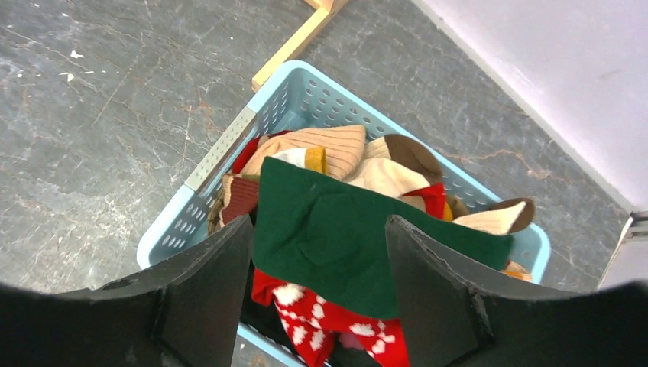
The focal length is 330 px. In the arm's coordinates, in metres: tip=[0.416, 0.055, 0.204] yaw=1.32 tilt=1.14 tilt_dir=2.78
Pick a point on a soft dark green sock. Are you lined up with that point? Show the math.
Soft dark green sock: at (320, 246)
Spot straight below the gripper: (295, 235)
Gap right in the picture ~ 0.016 m
Gap up in the picture ~ -0.007 m
Picture right, in the arm's axes = (cos(yaw), sin(yaw)) = (cos(1.32), sin(1.32)) = (0.248, 0.969)
Picture up, in the arm's axes = (-sin(yaw), cos(yaw)) = (-0.969, 0.248)
Move = gap right * picture right + gap up * picture up = 0.016 * (0.248, 0.969) + (-0.007) * (-0.969, 0.248) = (0.011, 0.014) m
Target = tip + move = (0.416, 0.055) + (0.011, 0.014) = (0.427, 0.069) m
Distance to move = sqrt(0.011**2 + 0.014**2) = 0.018 m
Lined up (within 0.02 m)? 0.018 < 0.02, so yes
